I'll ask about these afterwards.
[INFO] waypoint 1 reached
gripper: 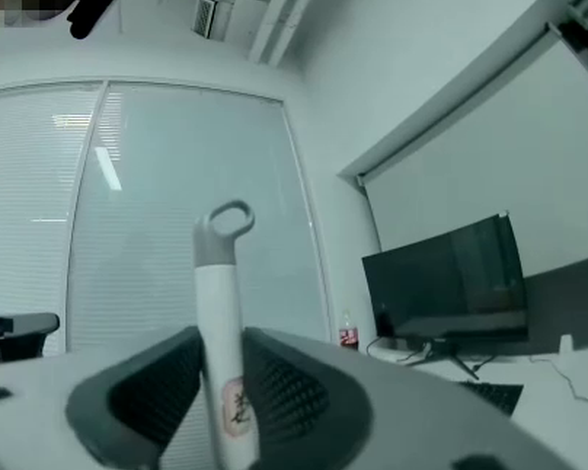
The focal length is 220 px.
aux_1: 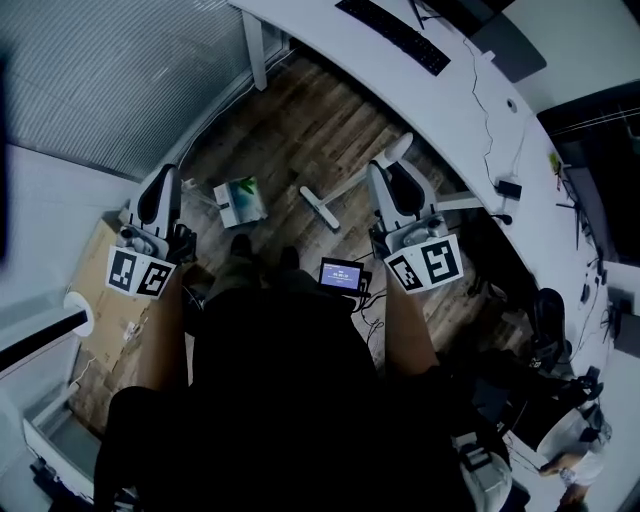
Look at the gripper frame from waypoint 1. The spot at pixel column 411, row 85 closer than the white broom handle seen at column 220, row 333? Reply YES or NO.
NO

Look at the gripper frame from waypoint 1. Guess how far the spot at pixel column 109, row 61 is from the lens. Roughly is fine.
32 inches

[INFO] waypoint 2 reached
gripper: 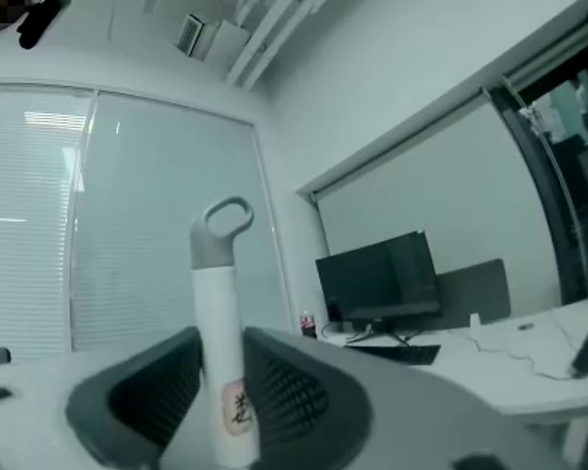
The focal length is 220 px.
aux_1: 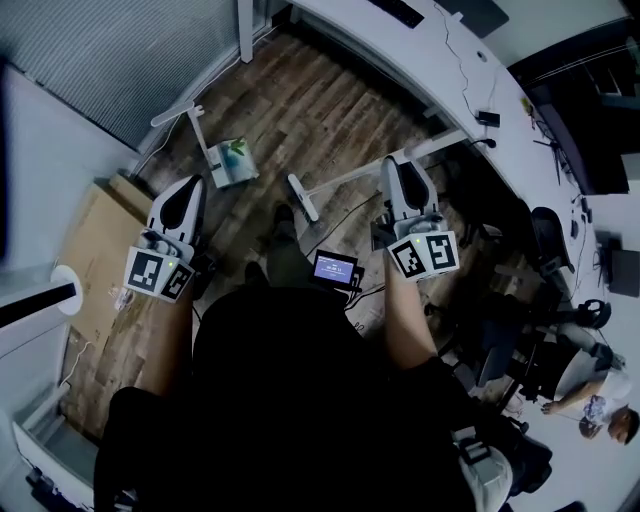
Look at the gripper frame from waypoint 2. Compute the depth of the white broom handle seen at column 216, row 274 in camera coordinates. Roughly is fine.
4 inches

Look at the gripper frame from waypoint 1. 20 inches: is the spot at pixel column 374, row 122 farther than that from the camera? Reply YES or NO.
YES

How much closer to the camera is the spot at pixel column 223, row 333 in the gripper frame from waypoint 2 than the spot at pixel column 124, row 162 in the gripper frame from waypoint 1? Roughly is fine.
26 inches

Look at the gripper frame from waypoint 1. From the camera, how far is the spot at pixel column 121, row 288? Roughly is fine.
26 inches

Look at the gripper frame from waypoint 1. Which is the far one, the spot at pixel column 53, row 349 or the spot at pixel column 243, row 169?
the spot at pixel column 243, row 169

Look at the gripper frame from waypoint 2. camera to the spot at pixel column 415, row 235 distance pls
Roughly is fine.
36 inches

